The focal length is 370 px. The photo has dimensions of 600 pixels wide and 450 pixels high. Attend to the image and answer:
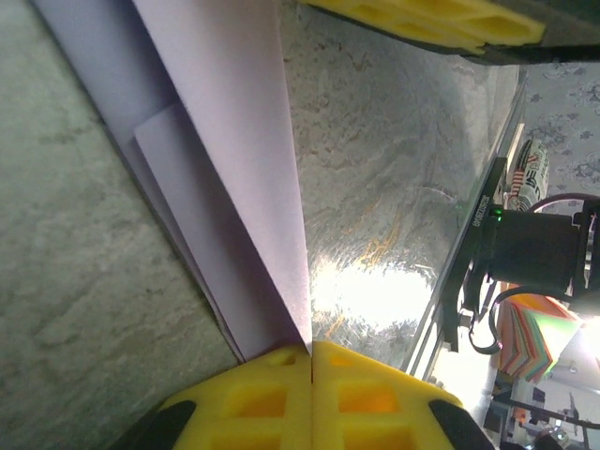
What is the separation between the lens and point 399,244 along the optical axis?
0.163 meters

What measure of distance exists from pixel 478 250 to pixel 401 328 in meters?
0.139

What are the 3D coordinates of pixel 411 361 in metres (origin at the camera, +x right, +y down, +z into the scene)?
(0.060, 0.077, 0.207)

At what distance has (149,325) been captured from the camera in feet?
0.206

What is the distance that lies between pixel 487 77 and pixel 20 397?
316 millimetres

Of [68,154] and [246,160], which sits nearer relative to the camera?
[68,154]

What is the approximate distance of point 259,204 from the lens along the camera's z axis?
7.5cm

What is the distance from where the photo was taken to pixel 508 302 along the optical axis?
0.621 metres

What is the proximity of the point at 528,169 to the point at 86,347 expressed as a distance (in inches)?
20.15

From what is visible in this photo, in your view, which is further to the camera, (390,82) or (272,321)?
(390,82)

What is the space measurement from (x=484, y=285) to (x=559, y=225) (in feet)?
0.234

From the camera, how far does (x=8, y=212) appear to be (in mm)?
44

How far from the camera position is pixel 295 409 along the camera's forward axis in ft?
0.201

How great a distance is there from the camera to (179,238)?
2.52 inches

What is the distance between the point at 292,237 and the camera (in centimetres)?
8.5

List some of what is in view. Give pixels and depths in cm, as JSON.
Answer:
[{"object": "lilac paper", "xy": [234, 141], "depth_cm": 6.8}]

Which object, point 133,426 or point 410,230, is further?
point 410,230

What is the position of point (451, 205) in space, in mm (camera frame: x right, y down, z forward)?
(93, -13, 233)
